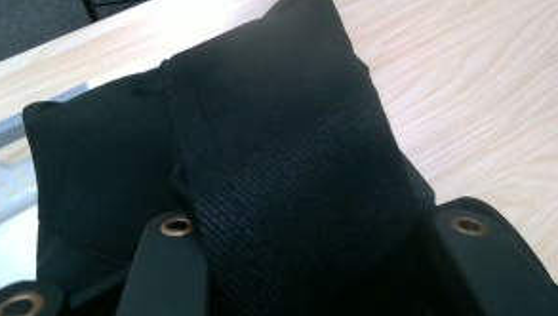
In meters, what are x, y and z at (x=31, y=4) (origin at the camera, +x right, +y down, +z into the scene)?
(-0.803, -0.497, 1.272)

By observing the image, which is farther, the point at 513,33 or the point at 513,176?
the point at 513,33

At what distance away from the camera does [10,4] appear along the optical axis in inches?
50.01

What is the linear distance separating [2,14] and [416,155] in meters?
1.421

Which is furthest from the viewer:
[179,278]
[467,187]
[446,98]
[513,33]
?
[513,33]

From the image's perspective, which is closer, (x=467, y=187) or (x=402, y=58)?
(x=467, y=187)

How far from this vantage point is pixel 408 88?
0.384 meters

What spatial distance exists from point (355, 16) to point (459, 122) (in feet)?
0.490

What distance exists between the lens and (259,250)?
68 millimetres

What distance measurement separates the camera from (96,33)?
40.3 cm

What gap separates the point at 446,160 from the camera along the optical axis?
0.354 meters

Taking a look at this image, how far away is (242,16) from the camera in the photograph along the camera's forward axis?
41.7 cm

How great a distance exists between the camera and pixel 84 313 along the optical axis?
0.068 meters

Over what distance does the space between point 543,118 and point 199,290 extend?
40.2 cm

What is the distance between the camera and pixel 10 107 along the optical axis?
365 millimetres

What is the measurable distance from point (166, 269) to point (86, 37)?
1.320 ft

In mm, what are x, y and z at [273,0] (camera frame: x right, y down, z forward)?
(-6, -165, 426)

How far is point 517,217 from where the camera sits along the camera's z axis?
33.4 cm

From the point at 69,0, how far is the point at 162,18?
110.0 cm

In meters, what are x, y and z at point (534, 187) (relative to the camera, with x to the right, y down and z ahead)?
(0.207, 0.024, 0.346)

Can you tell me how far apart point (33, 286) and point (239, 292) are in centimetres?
3.2

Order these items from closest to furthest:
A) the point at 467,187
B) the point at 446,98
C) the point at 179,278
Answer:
the point at 179,278 → the point at 467,187 → the point at 446,98

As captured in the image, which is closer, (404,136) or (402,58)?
(404,136)
